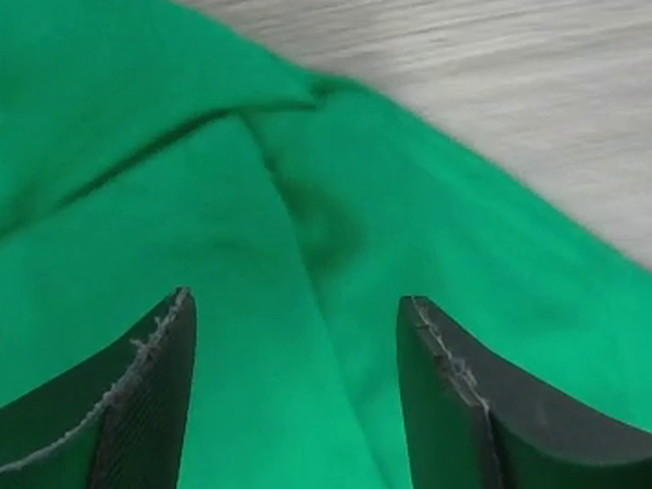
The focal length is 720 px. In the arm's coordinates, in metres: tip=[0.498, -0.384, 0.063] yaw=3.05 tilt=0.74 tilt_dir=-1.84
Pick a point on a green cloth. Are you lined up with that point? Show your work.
Green cloth: pixel (4, 138)
Going straight down, the gripper lands at: (276, 259)
Error right in the picture ≈ -0.067 m
Error up in the picture ≈ 0.032 m
Picture right, in the arm's axes = (cos(yaw), sin(yaw)) = (cos(3.05), sin(3.05)) = (-0.996, 0.091)
Picture up, in the arm's axes = (-sin(yaw), cos(yaw)) = (-0.091, -0.996)
Move = error right × picture right + error up × picture up = -0.067 × (-0.996, 0.091) + 0.032 × (-0.091, -0.996) = (0.064, -0.038) m
Target = tip + move = (0.498, -0.384) + (0.064, -0.038) = (0.562, -0.422) m
Distance to move = √(0.064² + (-0.038)²) = 0.074 m
Lined up (within 0.02 m)? 0.074 ≥ 0.02, so no
